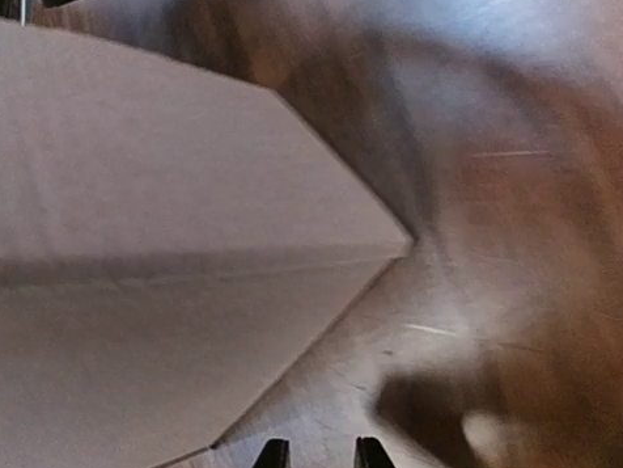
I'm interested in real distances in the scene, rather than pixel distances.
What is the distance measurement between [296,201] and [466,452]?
7.6cm

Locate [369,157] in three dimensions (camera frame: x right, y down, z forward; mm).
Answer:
(16, -20, 118)

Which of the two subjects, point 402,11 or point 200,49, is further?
point 200,49

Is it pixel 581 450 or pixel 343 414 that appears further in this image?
pixel 343 414

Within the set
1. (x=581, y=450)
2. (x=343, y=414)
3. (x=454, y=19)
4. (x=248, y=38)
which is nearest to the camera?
(x=581, y=450)

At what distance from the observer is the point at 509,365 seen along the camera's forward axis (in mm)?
93

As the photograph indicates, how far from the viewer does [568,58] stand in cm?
8.4

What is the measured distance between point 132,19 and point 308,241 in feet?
0.627

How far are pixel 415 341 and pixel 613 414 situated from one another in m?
0.053

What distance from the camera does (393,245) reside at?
4.08 inches

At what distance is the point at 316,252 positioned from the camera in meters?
0.082

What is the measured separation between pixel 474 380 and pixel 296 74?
103mm

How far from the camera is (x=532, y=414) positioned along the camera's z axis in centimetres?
8.9

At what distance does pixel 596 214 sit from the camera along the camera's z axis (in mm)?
82

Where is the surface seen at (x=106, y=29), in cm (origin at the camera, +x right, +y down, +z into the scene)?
(-11.9, -11.7, 22.0)

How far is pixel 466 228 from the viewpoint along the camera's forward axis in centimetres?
10.1

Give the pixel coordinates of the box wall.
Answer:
(87, 237)

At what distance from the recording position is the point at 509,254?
9.4cm
